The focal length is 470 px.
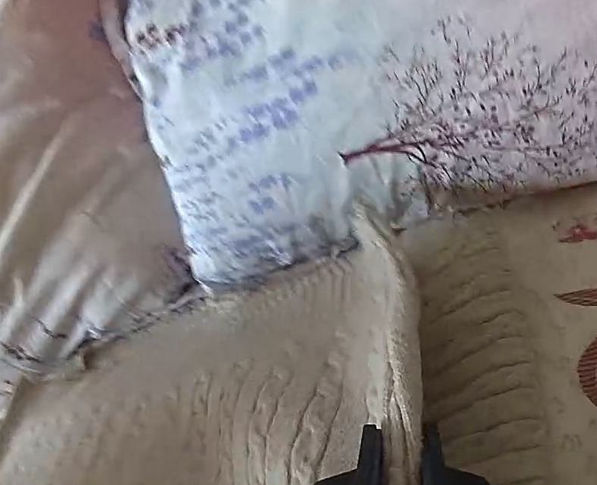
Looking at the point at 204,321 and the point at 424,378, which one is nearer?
the point at 424,378

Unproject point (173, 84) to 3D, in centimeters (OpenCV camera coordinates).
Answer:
(-8.4, -10.2, 28.5)

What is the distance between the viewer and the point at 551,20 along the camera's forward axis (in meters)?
0.180

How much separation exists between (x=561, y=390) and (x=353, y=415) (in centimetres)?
8.2

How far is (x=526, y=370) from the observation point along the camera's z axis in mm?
154

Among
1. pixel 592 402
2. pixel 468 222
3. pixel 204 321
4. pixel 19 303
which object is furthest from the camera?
pixel 19 303

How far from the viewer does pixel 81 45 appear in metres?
0.311

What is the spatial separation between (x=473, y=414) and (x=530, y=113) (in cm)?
14.2

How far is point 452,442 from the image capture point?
143 millimetres

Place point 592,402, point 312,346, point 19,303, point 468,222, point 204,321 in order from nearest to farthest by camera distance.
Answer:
point 592,402, point 312,346, point 468,222, point 204,321, point 19,303

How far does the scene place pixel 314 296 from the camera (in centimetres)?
26.5

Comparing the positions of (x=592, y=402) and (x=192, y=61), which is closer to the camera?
(x=592, y=402)

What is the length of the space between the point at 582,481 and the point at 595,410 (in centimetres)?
2.9

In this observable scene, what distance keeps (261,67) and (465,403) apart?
0.202 metres

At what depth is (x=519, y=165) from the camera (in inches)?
8.39

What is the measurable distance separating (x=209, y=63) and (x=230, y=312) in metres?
0.160

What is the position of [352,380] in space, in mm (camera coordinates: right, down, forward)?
(22, 57, 189)

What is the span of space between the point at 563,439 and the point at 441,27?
0.190 meters

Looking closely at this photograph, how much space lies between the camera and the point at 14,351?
39.6cm

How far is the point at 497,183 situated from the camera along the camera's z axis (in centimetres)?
22.7

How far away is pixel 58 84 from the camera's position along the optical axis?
31.5 centimetres

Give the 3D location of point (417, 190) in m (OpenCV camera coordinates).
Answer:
(0.062, -0.029, 0.244)

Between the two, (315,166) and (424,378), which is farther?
(315,166)
